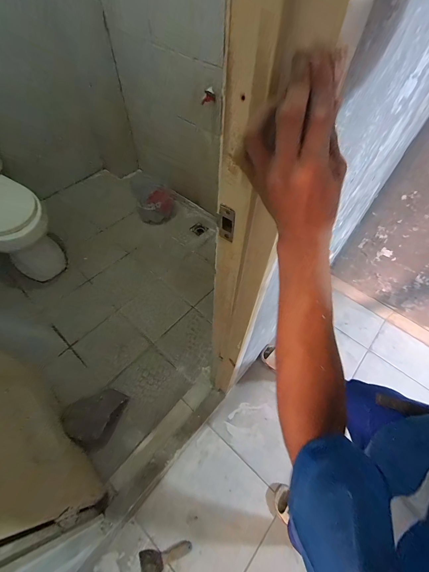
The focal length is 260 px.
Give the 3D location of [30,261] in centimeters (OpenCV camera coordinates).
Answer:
(-113.8, -15.2, 157.4)

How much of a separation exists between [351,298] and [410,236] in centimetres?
50.3

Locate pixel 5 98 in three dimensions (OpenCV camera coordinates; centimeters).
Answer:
(-132.8, -119.3, 162.4)

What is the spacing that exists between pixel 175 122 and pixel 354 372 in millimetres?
2067

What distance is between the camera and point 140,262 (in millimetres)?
1672

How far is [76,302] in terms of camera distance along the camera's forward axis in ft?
4.808

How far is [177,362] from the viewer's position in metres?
1.317

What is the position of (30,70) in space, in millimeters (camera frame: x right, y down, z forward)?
(-1199, -1400, 1658)

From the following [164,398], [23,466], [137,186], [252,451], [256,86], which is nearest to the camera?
[256,86]

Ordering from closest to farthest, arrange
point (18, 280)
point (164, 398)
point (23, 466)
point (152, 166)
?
point (23, 466) → point (164, 398) → point (18, 280) → point (152, 166)

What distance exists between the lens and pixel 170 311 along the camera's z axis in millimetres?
1518

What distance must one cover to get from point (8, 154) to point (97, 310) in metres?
1.212

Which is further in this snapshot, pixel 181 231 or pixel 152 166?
pixel 152 166

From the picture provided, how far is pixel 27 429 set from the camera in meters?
0.961

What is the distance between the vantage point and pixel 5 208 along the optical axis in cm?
159.0

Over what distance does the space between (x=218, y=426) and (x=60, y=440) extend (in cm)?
64.1

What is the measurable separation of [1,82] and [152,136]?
0.945 m

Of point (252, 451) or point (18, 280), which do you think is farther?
point (18, 280)

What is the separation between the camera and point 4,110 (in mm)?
1635

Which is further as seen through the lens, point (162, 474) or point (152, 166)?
point (152, 166)

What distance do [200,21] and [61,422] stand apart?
92.84 inches

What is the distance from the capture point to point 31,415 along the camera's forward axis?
40.30 inches

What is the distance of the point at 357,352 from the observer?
1.335m
